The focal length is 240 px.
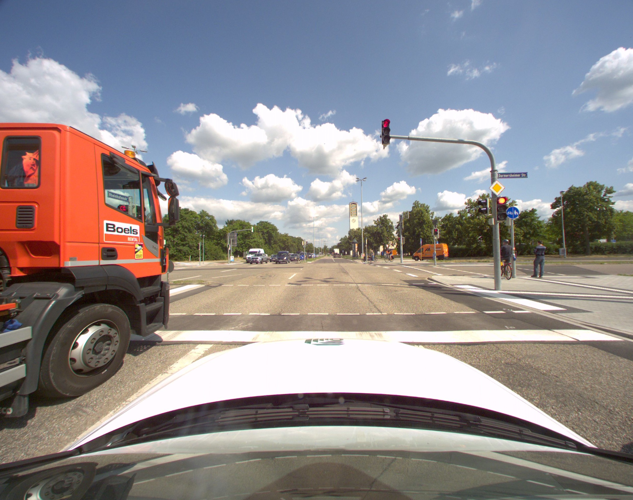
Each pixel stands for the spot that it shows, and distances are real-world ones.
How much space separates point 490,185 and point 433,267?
10.8 metres

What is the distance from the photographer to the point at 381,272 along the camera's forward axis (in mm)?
15427

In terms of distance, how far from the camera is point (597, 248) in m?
36.2

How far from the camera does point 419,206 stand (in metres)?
56.3

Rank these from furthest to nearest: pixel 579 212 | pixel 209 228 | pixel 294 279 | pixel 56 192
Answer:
pixel 209 228 > pixel 579 212 > pixel 294 279 > pixel 56 192

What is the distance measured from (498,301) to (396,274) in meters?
7.08

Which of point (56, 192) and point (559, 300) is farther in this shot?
point (559, 300)

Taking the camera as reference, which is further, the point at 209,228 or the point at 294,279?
the point at 209,228

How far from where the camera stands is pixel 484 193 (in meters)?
35.9

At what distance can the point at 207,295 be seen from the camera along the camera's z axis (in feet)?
26.6

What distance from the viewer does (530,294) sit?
7.37 metres

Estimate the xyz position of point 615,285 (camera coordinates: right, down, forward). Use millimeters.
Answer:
(10774, 1318, 8671)

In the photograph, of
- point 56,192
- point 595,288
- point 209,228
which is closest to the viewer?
point 56,192

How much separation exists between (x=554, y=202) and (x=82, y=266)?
4725cm

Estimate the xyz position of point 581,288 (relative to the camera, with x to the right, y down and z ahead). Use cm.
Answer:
(901, 135, 819)

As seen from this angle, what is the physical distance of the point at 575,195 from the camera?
3093 cm

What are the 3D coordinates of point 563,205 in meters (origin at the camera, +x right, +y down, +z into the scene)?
(34.22, -5.98, 33.49)

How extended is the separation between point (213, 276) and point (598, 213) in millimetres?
45499

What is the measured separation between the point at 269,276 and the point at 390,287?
24.5 ft

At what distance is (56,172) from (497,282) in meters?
12.8

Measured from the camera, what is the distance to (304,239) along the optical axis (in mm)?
35686

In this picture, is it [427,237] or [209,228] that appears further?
[209,228]

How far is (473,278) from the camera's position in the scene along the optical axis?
11151mm
